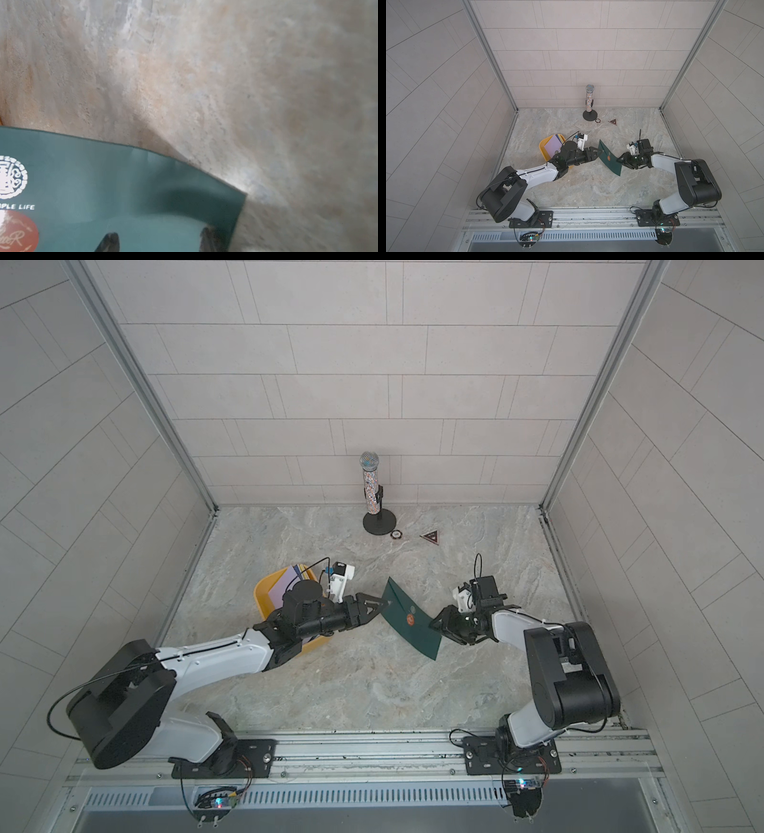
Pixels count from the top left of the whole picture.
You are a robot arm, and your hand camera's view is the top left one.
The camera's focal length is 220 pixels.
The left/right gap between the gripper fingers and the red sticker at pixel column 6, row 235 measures 8 cm left.
